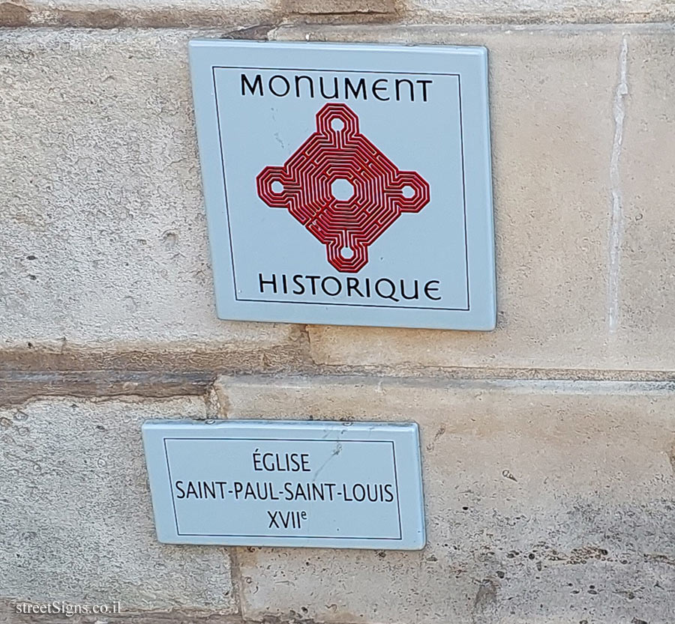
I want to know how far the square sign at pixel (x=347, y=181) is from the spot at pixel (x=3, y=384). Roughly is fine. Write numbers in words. Forty-eight centimetres.
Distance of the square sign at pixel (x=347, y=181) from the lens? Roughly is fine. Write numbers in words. One hundred sixty-one centimetres.
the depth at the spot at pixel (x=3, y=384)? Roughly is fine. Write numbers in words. One hundred seventy-seven centimetres.
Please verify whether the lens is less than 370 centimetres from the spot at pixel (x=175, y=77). Yes.
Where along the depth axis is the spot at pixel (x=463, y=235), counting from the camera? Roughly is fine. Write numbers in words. One hundred sixty-two centimetres.
